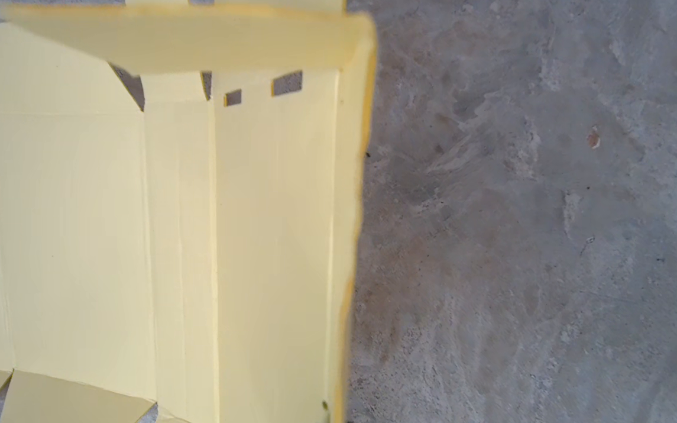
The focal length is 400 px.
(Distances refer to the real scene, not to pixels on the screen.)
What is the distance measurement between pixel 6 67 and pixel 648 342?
0.36 m

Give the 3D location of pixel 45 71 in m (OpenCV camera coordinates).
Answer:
(-0.144, -0.064, 0.191)

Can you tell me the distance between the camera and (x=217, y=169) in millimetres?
172

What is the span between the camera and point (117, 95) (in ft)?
0.61

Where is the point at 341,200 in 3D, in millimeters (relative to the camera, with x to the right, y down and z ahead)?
(0, -2, 79)

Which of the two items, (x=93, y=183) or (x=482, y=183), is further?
(x=482, y=183)

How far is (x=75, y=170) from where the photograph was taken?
19.6 centimetres

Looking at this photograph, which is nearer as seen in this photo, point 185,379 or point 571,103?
point 185,379

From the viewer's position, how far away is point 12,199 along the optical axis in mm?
205

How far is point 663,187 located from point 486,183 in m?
0.10

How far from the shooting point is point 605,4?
0.812ft

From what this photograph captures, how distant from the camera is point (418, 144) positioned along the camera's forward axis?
0.24 metres

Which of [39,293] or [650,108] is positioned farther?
[650,108]

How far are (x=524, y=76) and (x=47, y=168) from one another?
270 millimetres

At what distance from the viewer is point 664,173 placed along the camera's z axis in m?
0.23

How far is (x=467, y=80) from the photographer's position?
0.24 meters

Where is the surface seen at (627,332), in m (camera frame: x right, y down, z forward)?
(0.158, 0.062, 0.224)

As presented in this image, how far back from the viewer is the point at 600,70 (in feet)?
0.80

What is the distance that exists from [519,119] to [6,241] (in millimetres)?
295

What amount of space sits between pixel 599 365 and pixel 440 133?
5.85 inches

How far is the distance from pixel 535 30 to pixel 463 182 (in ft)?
0.32
